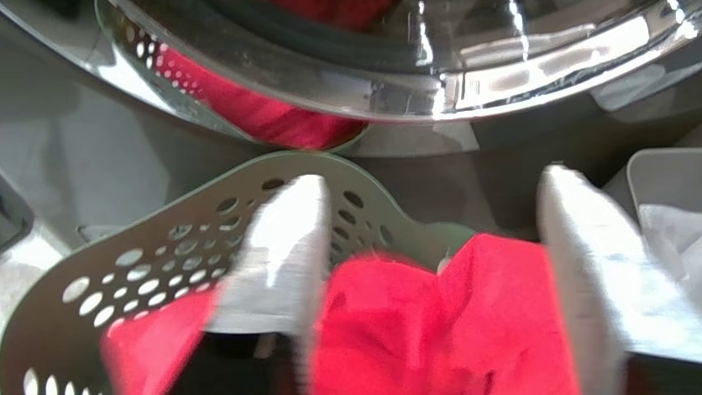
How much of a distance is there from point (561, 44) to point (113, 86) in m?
0.30

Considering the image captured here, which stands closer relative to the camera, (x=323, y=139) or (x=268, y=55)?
(x=268, y=55)

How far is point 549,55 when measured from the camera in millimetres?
375

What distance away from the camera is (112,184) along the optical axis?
1.524 ft

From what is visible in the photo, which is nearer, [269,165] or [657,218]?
[269,165]

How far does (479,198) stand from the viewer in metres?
0.52

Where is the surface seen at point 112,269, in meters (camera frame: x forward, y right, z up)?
(0.394, -0.168, -0.051)

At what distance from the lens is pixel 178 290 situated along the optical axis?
0.48 m

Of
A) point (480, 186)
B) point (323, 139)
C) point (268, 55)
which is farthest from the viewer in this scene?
point (480, 186)

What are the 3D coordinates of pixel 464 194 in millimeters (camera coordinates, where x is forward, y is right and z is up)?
(510, 108, 3)

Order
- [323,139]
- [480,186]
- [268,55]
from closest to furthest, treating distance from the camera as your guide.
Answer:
[268,55] < [323,139] < [480,186]

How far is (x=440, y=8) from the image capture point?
34.7 centimetres

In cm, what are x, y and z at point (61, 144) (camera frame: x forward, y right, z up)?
(40.8, -20.9, 3.8)

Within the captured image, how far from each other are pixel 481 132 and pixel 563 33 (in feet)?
0.30

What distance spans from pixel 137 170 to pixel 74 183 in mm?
56

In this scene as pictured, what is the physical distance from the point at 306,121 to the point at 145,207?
19.7 cm

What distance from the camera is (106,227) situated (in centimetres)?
53.4

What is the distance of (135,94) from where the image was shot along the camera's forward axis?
0.36 meters

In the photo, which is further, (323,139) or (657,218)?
(657,218)

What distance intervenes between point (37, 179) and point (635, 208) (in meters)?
0.52

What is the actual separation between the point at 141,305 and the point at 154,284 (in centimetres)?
2.7

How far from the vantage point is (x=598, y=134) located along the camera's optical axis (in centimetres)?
45.2

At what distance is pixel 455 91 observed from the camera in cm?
38.9
